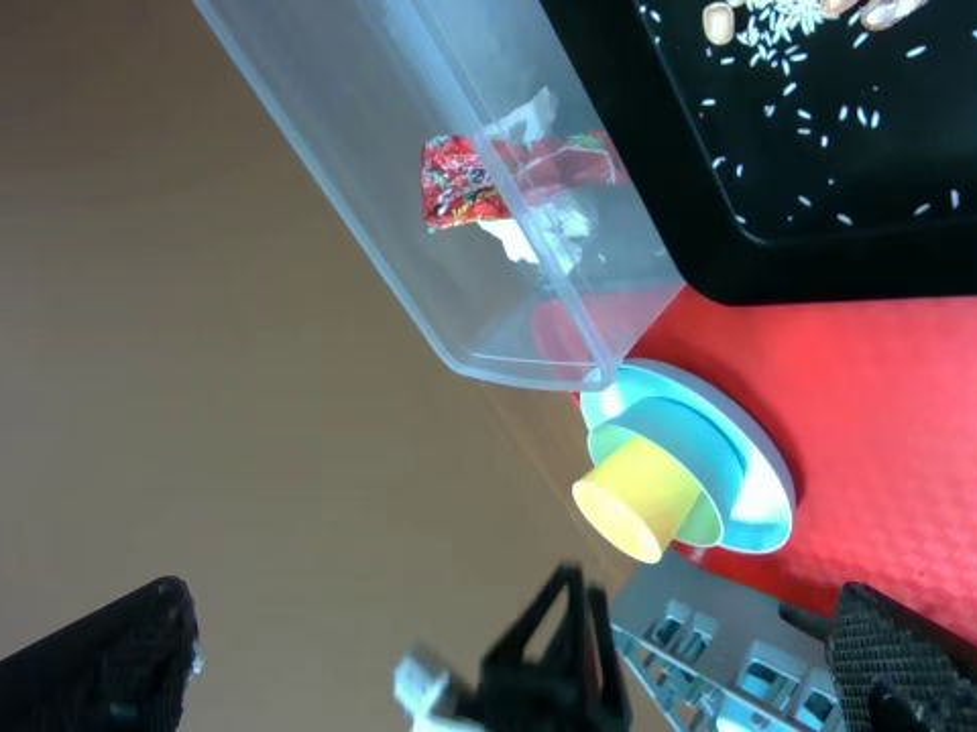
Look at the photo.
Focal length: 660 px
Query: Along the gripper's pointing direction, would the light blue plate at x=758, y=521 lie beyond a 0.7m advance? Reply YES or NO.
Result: NO
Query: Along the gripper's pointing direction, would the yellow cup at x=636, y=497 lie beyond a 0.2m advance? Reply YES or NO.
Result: YES
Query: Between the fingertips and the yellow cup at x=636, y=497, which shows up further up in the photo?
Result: In the photo, the yellow cup at x=636, y=497 appears further up.
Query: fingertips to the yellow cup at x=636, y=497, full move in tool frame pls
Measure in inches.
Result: You'd move 3.1in right, 7.3in down and 11.2in forward.
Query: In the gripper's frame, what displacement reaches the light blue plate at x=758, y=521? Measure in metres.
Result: Shift 0.175m right, 0.227m down and 0.311m forward.
